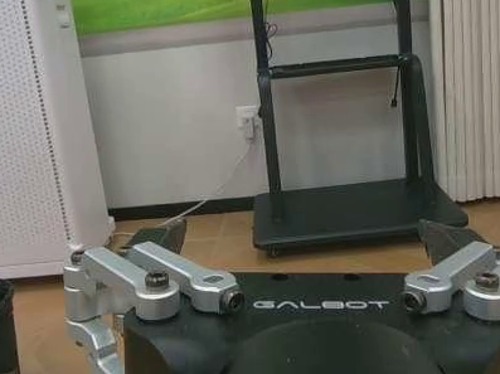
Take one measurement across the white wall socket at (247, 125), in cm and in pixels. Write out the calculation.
Actual size ≈ 13.4 cm
Endpoints: (247, 106), (247, 140)
Size in the image = 140 - 106 = 34 px
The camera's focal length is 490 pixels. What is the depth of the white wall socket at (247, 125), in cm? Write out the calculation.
Distance = focal length × actual size / size in the image = 490 × 13.4 / 34 = 193.1 cm
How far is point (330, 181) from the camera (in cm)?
200.6
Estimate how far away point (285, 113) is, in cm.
194.8
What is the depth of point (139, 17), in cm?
187.6
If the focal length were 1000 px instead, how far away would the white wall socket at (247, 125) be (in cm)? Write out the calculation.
Distance = focal length × actual size / size in the image = 1000 × 13.4 / 34 = 394.1 cm
